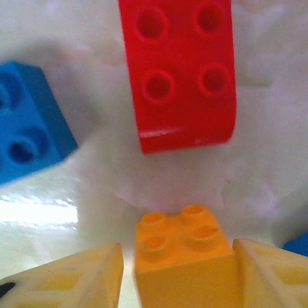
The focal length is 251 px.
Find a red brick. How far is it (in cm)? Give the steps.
Position in the image: (180, 71)
Opposite edges: (130, 77), (234, 71)
Apparent span = √((234 - 130)² + (77 - 71)²) = 104 px
Real span ≈ 3.1 cm
Depth = focal length · real span / apparent span = 251 · 3.1 / 104 = 7.5 cm
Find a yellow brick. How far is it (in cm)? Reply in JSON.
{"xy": [183, 239], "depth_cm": 8.3}
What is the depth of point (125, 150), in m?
0.10
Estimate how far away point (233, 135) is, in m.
0.10
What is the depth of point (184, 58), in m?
0.07
